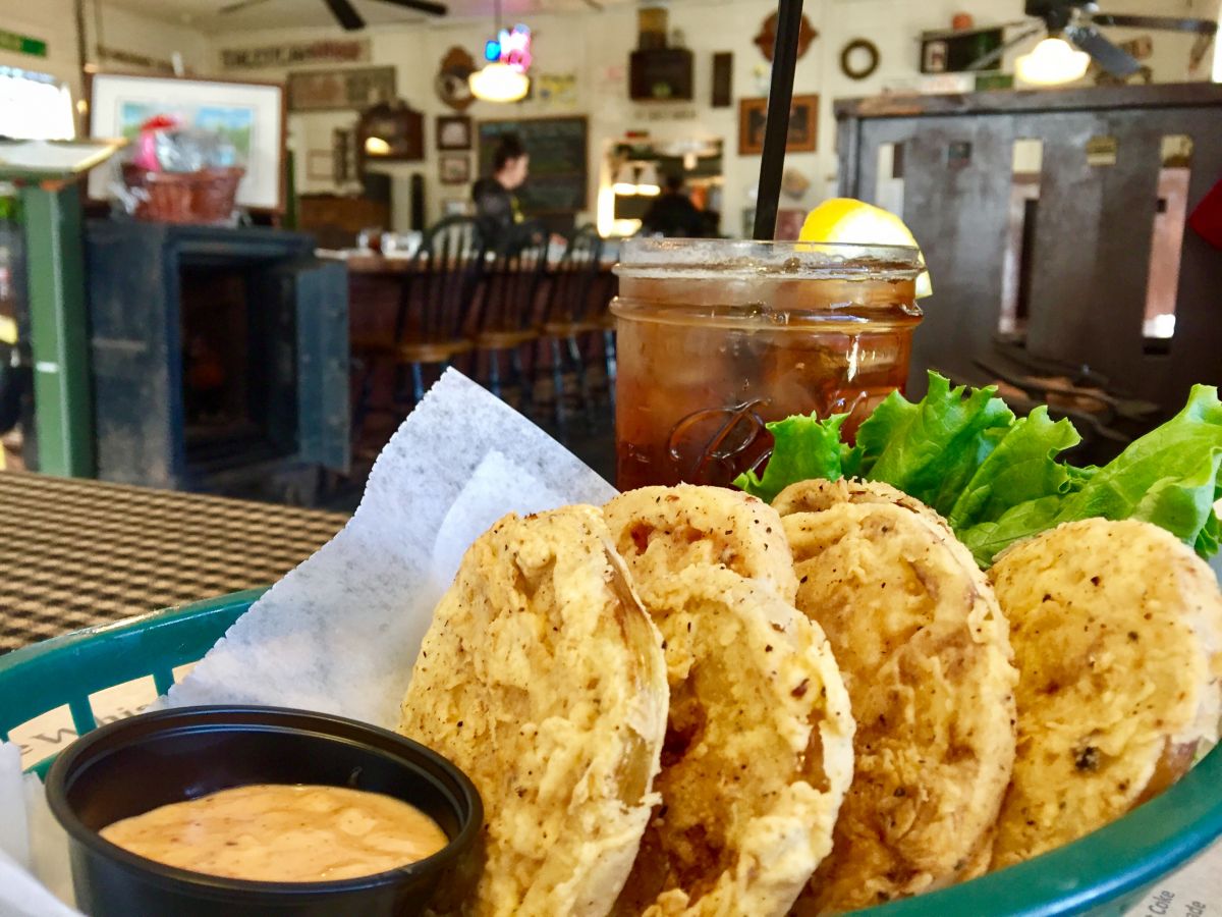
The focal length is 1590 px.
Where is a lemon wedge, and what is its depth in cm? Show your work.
Position in the image: (862, 230)
Edges: (814, 209), (924, 257)
Apparent size = sqrt((924 - 814)**2 + (257 - 209)**2) = 120 px
True size ~ 3.8 cm
Distance = focal length * true size / apparent size = 1590 * 3.8 / 120 = 50.4 cm
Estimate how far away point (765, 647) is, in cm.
37.3
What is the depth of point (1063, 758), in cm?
37.9
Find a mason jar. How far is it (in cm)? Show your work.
Position in the image: (751, 346)
Edges: (616, 399), (922, 270)
Apparent size = sqrt((922 - 616)**2 + (399 - 270)**2) = 332 px
True size ~ 9.8 cm
Distance = focal length * true size / apparent size = 1590 * 9.8 / 332 = 46.9 cm
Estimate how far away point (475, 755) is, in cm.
40.1
